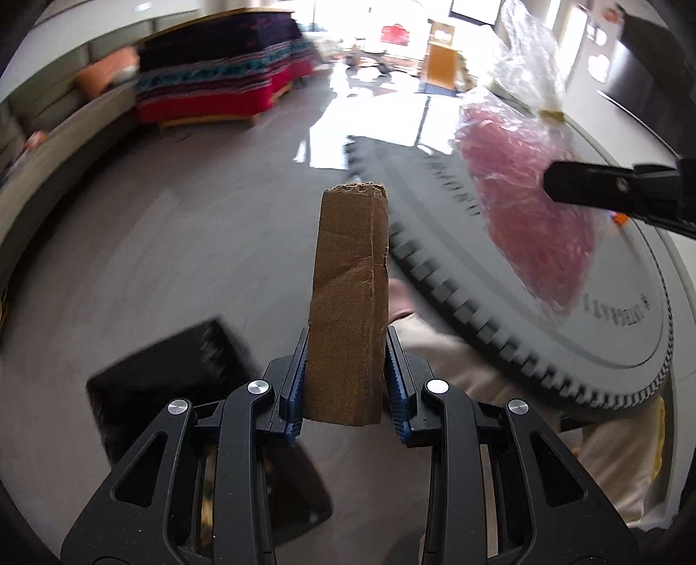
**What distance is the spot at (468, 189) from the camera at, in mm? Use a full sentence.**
The estimated depth of the spot at (468, 189) from the camera is 286 mm.

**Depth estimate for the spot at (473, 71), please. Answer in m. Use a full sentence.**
Relative to the camera, the spot at (473, 71) sits at a depth of 2.426 m.

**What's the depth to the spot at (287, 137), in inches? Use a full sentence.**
The range from the camera to the spot at (287, 137) is 44.3 in.

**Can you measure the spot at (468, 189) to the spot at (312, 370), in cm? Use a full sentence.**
From the spot at (468, 189) to the spot at (312, 370) it is 28.7 cm.

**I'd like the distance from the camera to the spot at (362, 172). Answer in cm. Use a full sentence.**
The spot at (362, 172) lies at roughly 27.8 cm from the camera.

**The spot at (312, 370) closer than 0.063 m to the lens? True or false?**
False

